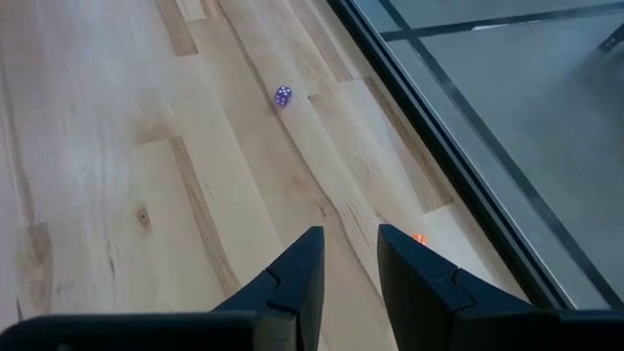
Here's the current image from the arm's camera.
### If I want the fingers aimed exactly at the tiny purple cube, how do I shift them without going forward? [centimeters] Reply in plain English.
The end effector points straight at the tiny purple cube after shifting 5.2 centimeters left and 2.4 centimeters up.

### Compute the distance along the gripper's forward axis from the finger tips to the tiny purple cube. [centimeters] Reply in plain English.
Only counting the approach direction, the tiny purple cube is forward of the fingertip plane by 25.2 centimeters.

